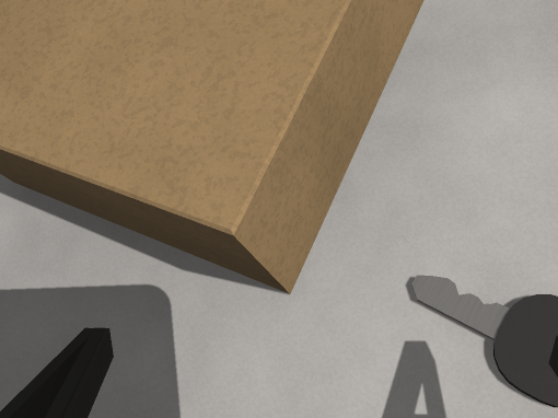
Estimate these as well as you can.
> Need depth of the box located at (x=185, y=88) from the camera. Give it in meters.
about 0.13 m
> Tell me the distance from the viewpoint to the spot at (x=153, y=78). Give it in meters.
about 0.14 m
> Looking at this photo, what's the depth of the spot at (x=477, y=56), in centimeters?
about 17 cm
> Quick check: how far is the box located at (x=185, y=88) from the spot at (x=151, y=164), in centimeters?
about 2 cm
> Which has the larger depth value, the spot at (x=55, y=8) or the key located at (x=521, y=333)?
the spot at (x=55, y=8)
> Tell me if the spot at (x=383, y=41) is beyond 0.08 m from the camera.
yes
